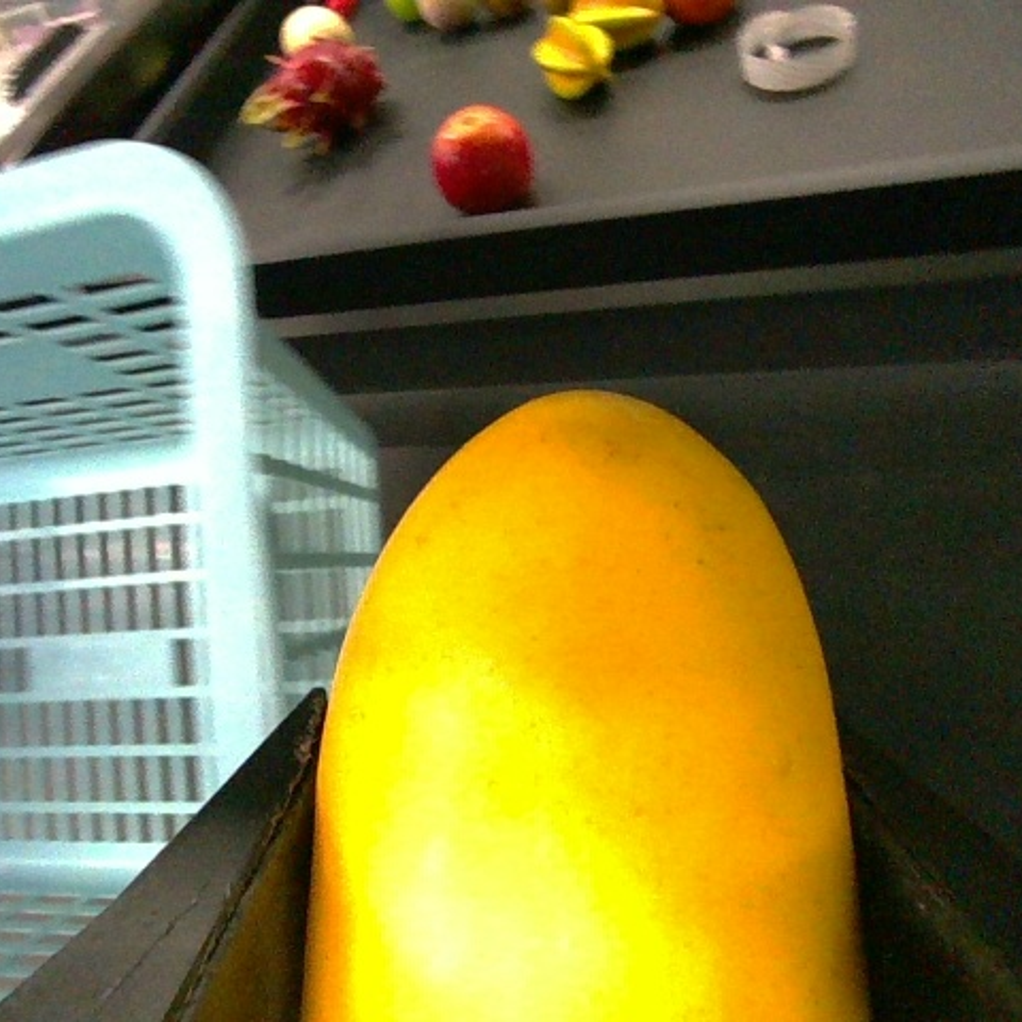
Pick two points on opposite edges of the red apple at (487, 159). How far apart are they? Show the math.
Real size ~ 9.3 cm
Edges: (431, 159), (533, 159)
Size in the image = 533 - 431 = 102 px
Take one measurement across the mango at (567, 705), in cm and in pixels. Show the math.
Real size ~ 4.5 cm
Edges: (331, 705), (833, 705)
Size in the image = 833 - 331 = 502 px
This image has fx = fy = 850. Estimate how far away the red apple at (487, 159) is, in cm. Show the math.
Depth = focal length * real size / size in the image = 850 * 9.3 / 102 = 77.5 cm
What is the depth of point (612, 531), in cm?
7.3
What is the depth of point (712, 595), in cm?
7.3
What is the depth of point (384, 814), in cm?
7.0
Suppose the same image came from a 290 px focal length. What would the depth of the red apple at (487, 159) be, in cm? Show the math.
Depth = focal length * real size / size in the image = 290 * 9.3 / 102 = 26.4 cm
